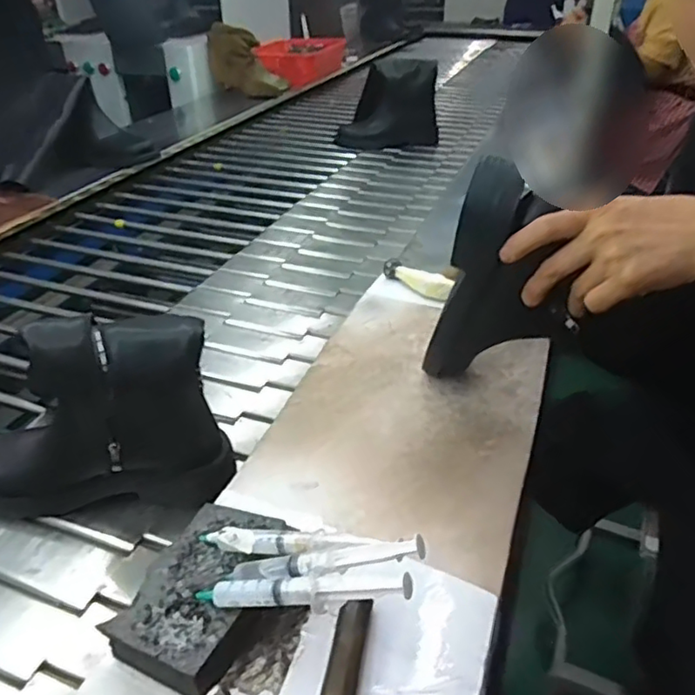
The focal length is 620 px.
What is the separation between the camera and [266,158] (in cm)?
157.9

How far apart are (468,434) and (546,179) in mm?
1134

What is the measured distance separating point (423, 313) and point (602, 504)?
16.99 inches

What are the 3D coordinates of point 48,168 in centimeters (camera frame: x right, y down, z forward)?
(-63.9, -38.2, 131.7)

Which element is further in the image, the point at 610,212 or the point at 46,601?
the point at 46,601

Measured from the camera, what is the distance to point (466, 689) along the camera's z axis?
41.2 cm

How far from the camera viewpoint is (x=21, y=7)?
1.68 metres

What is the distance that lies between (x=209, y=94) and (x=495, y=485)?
6.295 feet

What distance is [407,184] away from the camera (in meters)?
1.40

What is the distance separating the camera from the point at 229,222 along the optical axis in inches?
49.86

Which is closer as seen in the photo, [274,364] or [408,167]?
[274,364]

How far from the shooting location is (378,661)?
1.400 feet

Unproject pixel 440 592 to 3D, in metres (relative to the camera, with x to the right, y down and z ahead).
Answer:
(0.071, 0.186, 0.469)

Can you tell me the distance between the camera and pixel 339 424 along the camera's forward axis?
0.63 metres

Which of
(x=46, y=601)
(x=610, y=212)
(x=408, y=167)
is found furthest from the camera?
(x=408, y=167)

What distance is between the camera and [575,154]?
1478mm

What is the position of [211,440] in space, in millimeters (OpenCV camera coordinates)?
(-136, 93, 617)

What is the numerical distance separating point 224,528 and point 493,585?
21.3 centimetres

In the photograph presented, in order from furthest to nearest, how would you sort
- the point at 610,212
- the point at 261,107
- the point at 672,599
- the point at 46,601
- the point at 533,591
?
the point at 261,107 → the point at 533,591 → the point at 672,599 → the point at 46,601 → the point at 610,212

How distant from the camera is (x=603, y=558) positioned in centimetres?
126.9

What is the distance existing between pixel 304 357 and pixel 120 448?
0.986ft

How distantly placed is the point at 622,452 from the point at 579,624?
0.56 m

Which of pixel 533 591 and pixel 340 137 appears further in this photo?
pixel 340 137
